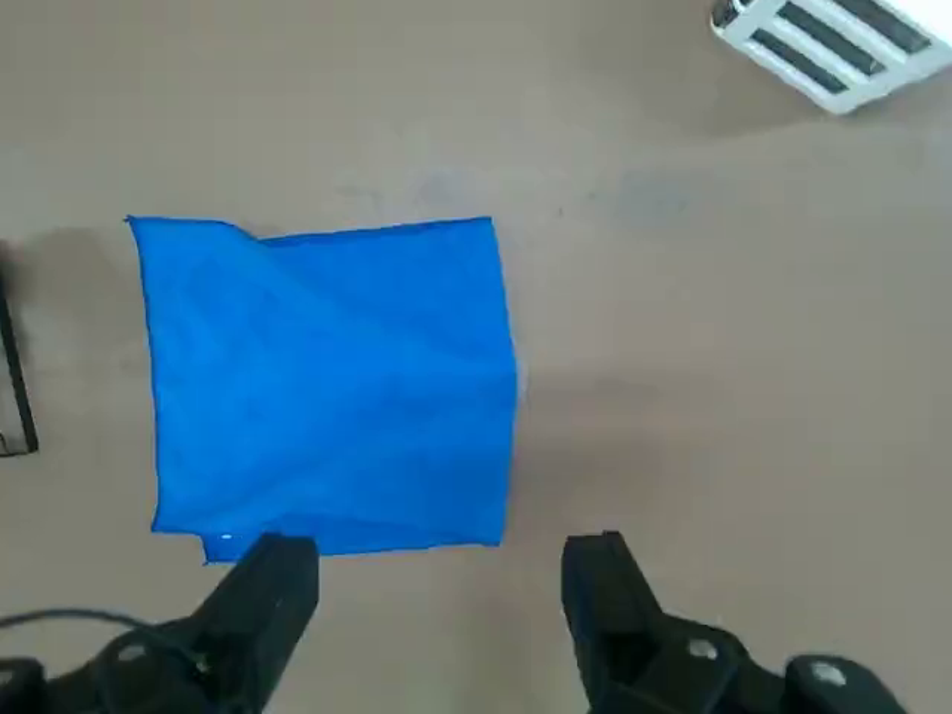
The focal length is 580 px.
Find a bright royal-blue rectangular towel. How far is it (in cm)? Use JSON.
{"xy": [335, 368], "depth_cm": 60.0}
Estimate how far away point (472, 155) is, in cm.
57.7
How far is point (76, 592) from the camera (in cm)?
64.9
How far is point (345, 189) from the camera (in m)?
0.583
